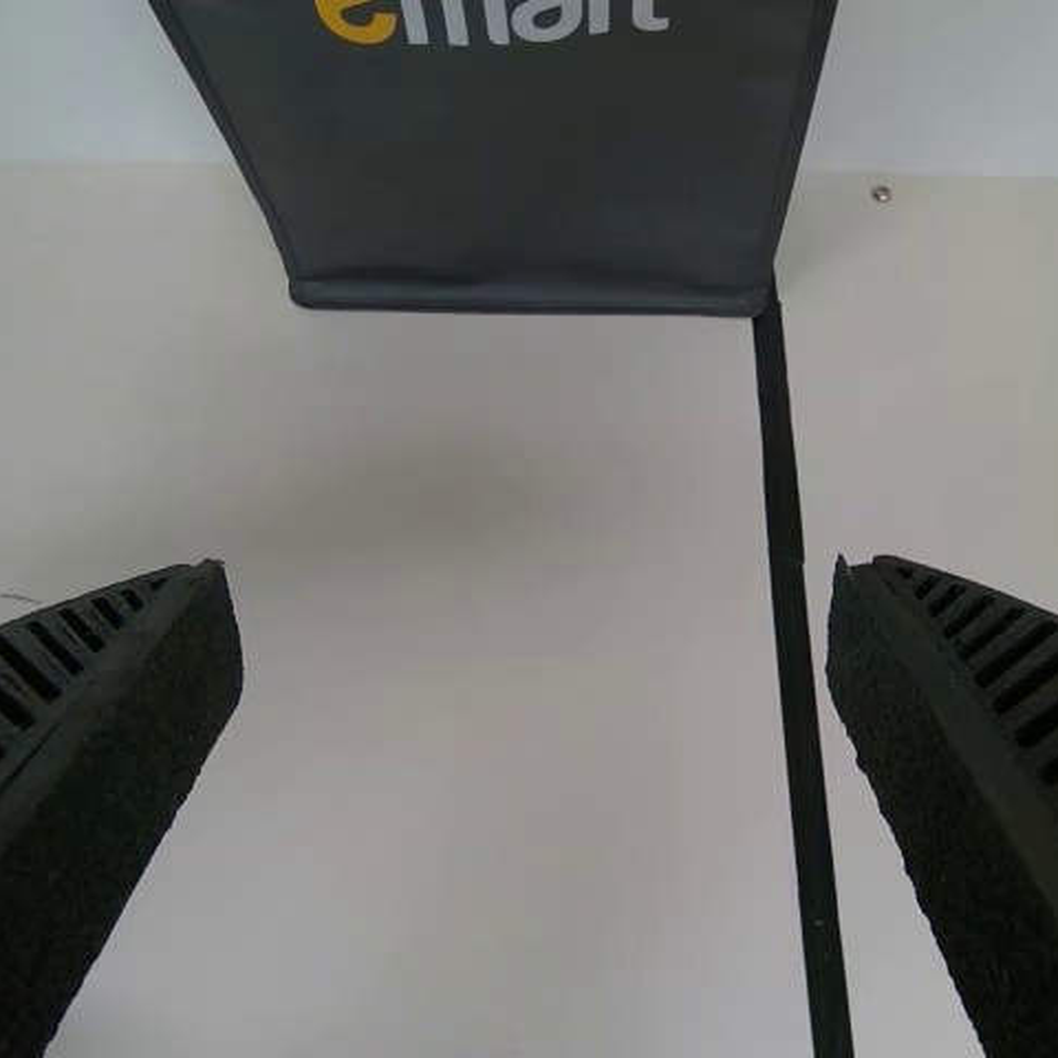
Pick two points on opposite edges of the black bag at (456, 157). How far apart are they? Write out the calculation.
Physical size ≈ 28.6 cm
Edges: (236, 157), (796, 157)
Size in pixels = 796 − 236 = 560 px
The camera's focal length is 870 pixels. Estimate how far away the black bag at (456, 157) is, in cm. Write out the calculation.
Distance from the camera = focal length × physical size ÷ size in pixels = 870 × 28.6 ÷ 560 = 44.4 cm
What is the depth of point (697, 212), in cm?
47.4
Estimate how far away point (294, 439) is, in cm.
49.7
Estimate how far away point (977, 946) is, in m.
0.075
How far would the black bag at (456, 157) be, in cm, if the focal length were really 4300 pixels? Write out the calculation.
Distance from the camera = focal length × physical size ÷ size in pixels = 4300 × 28.6 ÷ 560 = 219.6 cm
